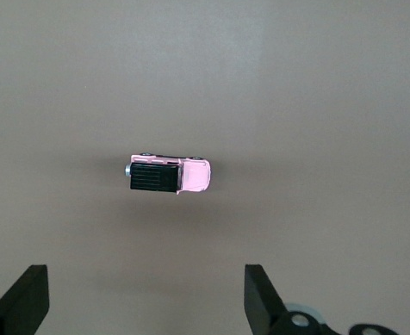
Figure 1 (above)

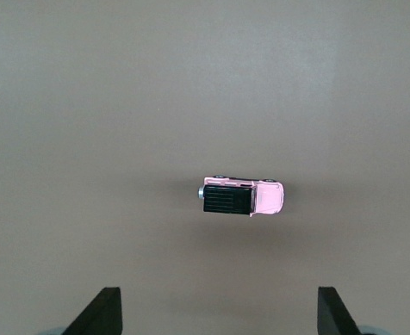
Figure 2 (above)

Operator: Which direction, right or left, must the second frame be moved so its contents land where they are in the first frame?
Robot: left
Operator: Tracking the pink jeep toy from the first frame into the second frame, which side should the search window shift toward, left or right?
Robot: right
